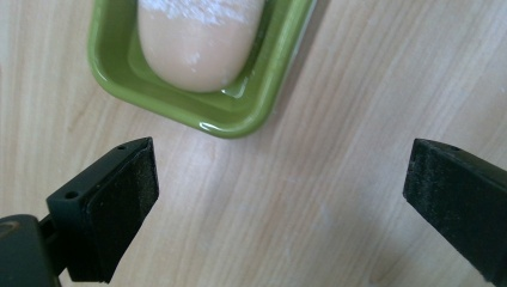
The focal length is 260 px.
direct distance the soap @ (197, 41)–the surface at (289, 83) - 5.7 centimetres.
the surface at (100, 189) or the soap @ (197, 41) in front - The surface at (100, 189).
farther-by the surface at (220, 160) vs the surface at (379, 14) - 3.1 centimetres.
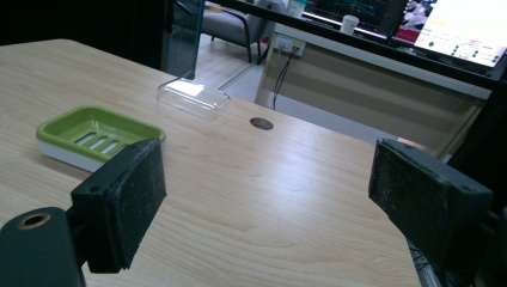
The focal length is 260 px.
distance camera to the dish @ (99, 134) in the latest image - 35.3 centimetres.
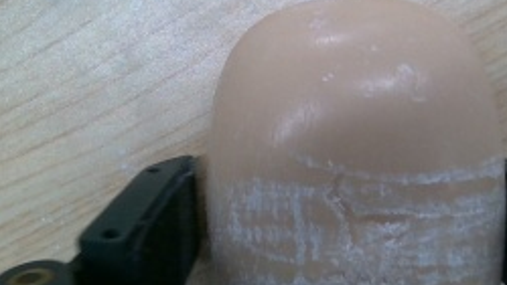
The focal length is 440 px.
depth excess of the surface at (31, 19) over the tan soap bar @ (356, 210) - 4.0 centimetres.
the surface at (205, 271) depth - 9.7 centimetres.
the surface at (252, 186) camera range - 6.8 centimetres.
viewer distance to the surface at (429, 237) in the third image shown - 6.5 centimetres.
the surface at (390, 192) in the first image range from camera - 15.5 centimetres.
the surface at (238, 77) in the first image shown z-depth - 13.0 centimetres.
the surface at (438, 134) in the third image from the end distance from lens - 14.3 centimetres.
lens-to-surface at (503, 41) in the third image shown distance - 9.3 centimetres.
